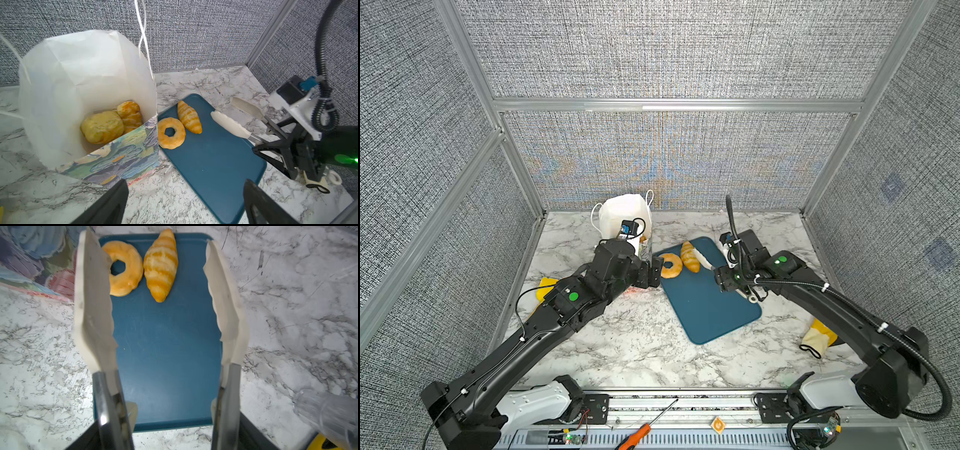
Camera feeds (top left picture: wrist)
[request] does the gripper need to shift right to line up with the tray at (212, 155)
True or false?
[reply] True
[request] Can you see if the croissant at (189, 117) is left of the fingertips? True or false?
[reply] False
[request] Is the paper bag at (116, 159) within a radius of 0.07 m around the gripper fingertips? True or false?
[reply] False
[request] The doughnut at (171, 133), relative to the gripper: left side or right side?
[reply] Left
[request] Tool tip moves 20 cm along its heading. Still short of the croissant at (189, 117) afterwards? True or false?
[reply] True
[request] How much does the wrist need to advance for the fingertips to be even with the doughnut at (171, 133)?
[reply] 0.300 m
